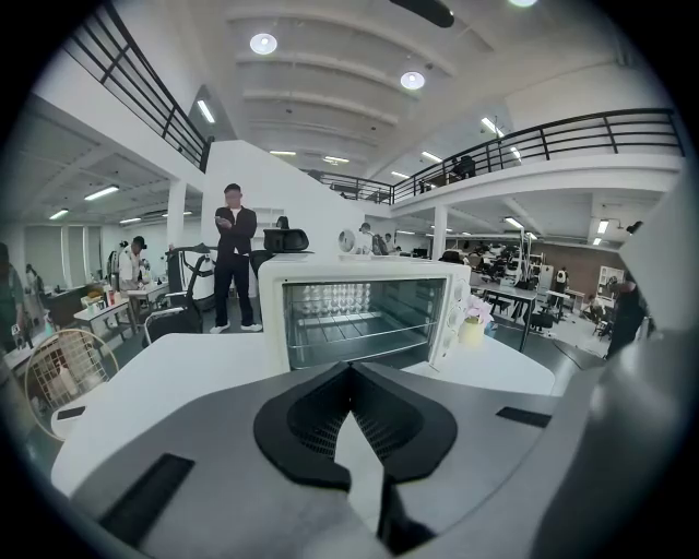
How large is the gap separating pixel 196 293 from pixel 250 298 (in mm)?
1231

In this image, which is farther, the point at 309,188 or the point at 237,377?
the point at 309,188

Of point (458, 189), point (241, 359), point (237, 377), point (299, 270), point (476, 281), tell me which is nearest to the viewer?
point (299, 270)

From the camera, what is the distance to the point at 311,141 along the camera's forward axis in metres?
6.079

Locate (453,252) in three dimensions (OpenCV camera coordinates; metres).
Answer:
(2.006, -0.535, 2.880)

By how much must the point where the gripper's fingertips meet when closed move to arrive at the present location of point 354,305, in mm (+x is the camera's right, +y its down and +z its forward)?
(6, 30, 438)

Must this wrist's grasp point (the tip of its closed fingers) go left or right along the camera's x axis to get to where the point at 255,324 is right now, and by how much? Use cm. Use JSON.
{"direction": "left", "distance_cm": 144.9}

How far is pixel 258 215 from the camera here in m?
3.305

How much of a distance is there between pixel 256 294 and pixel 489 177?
18.346 ft

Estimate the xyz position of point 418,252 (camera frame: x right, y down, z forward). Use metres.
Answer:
(3.995, -1.609, 9.160)

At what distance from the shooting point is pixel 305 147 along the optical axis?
650.2 cm

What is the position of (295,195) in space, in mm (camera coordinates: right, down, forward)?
(-1300, -2005, 3567)

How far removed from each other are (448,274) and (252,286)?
3.823 metres

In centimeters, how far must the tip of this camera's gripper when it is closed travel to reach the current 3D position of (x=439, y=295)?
30.5

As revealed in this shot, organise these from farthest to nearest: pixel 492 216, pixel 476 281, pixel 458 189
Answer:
pixel 492 216 > pixel 458 189 > pixel 476 281

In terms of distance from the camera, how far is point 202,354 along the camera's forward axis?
37.5 centimetres

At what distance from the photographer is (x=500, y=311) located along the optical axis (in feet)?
10.622

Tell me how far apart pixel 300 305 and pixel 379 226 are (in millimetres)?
7828

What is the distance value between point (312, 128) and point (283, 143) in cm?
172.2

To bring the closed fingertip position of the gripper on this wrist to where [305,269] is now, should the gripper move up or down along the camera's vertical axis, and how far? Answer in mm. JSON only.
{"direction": "up", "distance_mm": 68}

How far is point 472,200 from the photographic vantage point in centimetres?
317.4

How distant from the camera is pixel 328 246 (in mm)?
4158

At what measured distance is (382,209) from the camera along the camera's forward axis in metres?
6.133

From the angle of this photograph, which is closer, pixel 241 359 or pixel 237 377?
pixel 237 377

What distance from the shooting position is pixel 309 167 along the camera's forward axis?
809.3cm

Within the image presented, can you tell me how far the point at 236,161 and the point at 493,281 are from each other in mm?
6362

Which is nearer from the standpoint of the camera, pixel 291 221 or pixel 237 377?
pixel 237 377
